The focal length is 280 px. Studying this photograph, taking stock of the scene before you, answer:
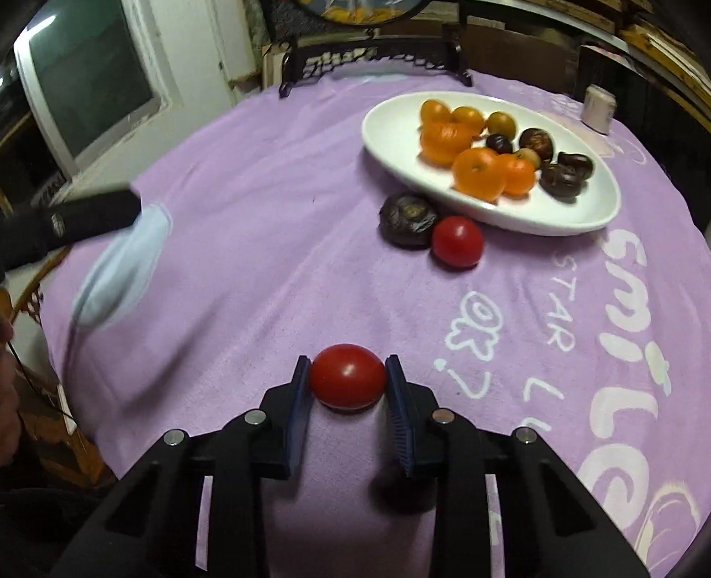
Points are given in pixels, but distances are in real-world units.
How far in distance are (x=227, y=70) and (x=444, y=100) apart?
138.2 cm

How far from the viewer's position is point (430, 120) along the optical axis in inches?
9.56

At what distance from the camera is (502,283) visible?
156 millimetres

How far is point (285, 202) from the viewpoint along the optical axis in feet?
0.722

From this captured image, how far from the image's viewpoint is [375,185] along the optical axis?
0.732ft

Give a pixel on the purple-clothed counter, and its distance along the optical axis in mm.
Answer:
(245, 251), 192 mm

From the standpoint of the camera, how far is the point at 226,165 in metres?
0.278

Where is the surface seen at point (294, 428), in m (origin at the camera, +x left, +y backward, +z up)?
(0.019, -0.081, -0.045)

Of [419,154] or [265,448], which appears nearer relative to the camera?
[265,448]

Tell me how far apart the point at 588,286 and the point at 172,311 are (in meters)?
0.293

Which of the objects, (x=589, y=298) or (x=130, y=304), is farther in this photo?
(x=130, y=304)

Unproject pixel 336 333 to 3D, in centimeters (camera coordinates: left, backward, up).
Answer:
(1.0, -14.8, -2.4)

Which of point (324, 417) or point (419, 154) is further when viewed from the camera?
point (419, 154)

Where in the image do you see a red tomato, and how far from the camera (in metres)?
(348, 376), 0.109 metres

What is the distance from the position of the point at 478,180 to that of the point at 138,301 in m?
0.269

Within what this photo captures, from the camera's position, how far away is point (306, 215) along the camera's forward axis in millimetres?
207

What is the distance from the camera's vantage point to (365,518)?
9.2 cm

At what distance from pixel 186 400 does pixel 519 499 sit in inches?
6.26

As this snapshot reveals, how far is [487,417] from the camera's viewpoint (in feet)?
0.375
